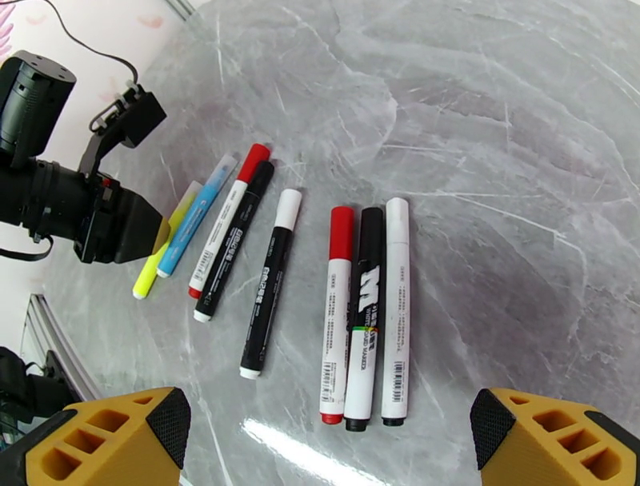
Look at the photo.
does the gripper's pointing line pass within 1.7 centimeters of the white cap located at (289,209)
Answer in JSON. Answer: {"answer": false}
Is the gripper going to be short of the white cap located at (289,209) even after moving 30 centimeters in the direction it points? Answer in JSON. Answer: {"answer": false}
